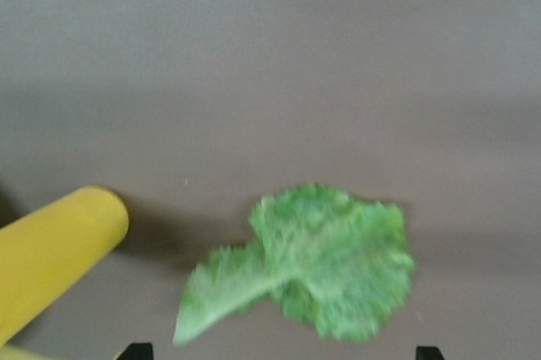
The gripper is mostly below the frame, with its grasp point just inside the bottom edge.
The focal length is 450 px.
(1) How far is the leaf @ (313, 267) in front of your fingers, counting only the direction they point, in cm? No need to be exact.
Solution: 14
